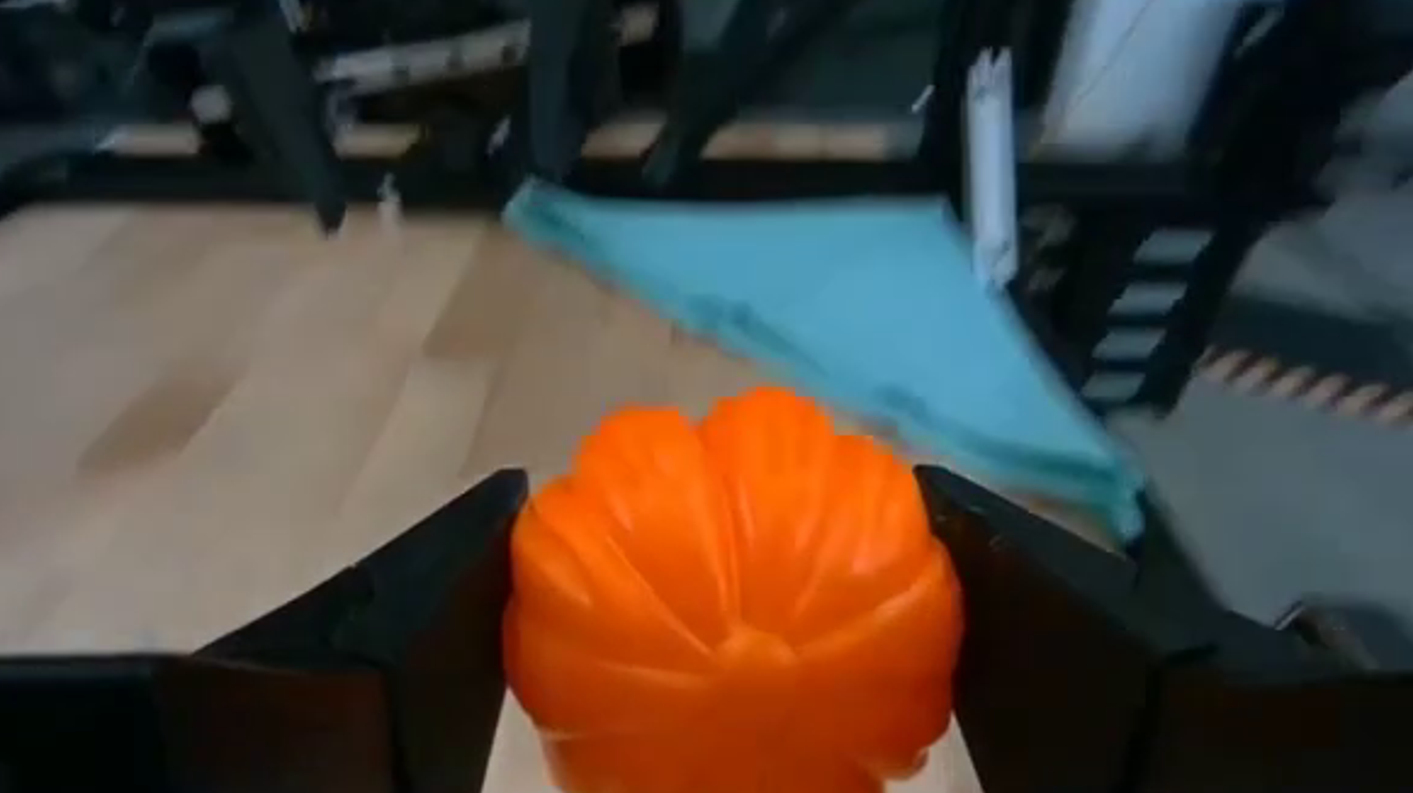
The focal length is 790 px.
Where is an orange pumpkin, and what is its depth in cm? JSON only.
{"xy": [733, 619], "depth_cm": 7.6}
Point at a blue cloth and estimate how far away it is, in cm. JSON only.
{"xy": [825, 283], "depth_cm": 48.5}
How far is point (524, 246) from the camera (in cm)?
55.5
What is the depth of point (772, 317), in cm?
45.3
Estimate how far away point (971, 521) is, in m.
0.09
